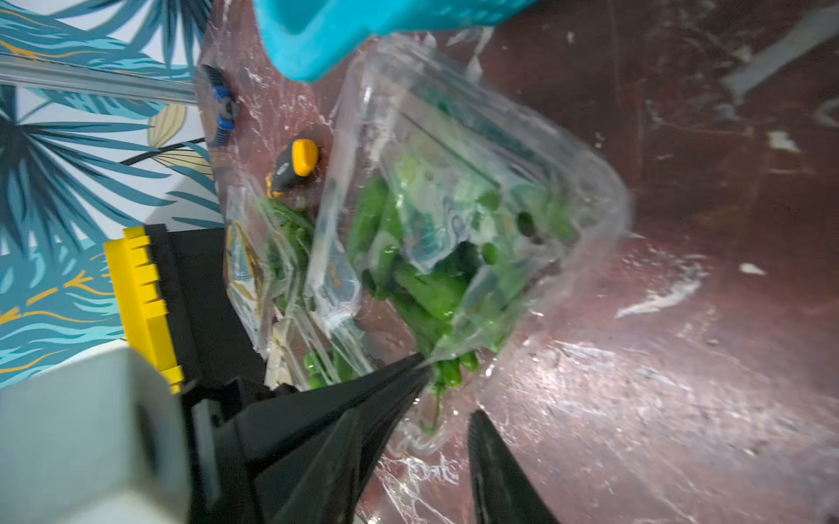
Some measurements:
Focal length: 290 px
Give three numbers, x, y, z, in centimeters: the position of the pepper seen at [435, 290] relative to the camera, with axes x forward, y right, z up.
14.3, 1.1, -1.5
